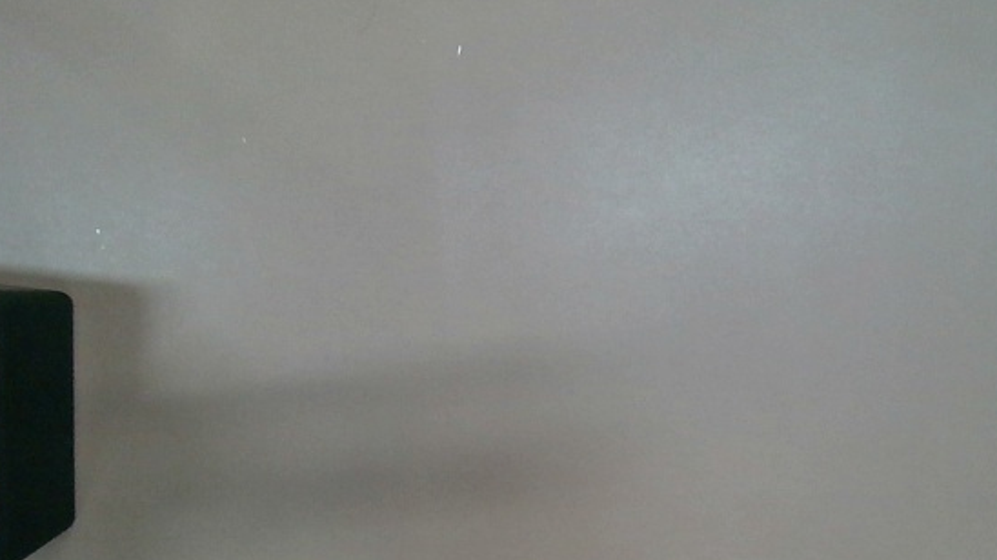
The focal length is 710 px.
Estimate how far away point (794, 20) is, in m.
0.57
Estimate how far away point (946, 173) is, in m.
0.59
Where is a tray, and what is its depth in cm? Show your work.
Position in the image: (22, 430)
Edges: (26, 289), (26, 557)
Size in the image = 557 - 289 = 268 px
Real size ≈ 22.3 cm
Depth = focal length × real size / size in the image = 710 × 22.3 / 268 = 59.1 cm
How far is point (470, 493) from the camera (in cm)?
64.2
